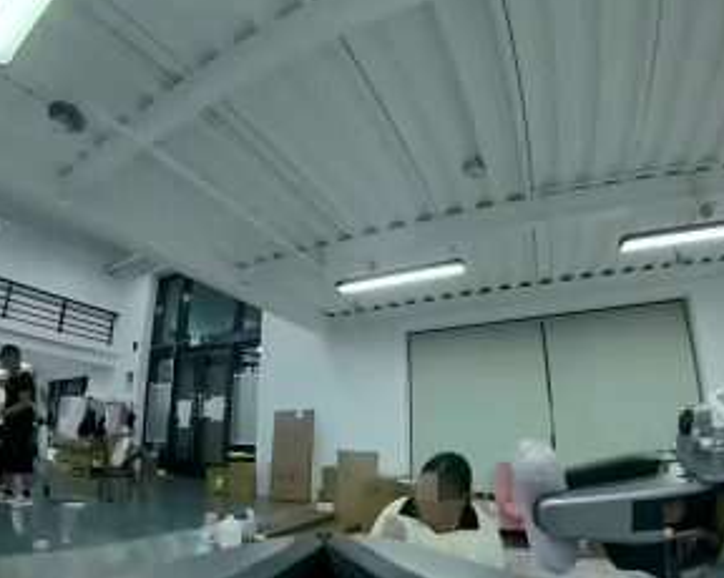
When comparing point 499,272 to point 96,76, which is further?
point 499,272

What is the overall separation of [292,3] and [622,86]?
170.9cm

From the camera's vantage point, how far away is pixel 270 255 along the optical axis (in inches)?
143.69

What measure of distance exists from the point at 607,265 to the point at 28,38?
5.025m

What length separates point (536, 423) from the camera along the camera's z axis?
4.097 metres

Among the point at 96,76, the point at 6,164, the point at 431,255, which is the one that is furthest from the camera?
the point at 431,255

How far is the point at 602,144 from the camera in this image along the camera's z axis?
2224 mm

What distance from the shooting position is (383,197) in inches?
111.79

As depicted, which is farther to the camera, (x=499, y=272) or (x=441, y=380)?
(x=441, y=380)

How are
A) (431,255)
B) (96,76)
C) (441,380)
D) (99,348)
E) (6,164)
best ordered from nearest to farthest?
1. (96,76)
2. (6,164)
3. (431,255)
4. (441,380)
5. (99,348)

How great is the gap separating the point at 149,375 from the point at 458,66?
5924 millimetres

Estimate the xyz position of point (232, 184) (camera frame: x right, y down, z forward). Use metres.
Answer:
(-0.905, -0.763, 2.608)

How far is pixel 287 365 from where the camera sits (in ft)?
17.526

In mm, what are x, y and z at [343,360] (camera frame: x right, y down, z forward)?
(-249, 973, 5097)

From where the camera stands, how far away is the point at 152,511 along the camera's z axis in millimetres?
3158

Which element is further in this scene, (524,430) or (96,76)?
(524,430)

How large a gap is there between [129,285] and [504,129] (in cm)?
606.2

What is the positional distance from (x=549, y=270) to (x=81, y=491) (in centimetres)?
600.1

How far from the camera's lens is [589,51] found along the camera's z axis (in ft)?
5.365

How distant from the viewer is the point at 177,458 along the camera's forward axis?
17.141 feet

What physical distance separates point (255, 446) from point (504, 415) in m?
3.414

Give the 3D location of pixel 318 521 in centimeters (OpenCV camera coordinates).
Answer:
(-46.3, 263.5, 379.5)

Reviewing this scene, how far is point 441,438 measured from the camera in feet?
14.510
